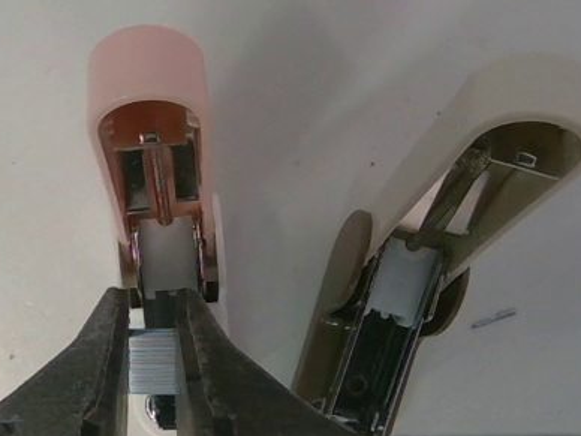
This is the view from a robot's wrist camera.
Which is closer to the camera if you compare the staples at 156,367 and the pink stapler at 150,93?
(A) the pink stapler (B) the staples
(A)
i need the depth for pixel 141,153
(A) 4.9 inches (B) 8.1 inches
(A)
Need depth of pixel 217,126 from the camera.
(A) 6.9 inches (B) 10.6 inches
(A)
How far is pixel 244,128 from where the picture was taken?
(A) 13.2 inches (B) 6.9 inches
(B)
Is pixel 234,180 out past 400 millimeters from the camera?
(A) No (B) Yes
(A)
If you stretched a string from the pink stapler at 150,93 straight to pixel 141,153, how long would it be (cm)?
2.1 centimeters.
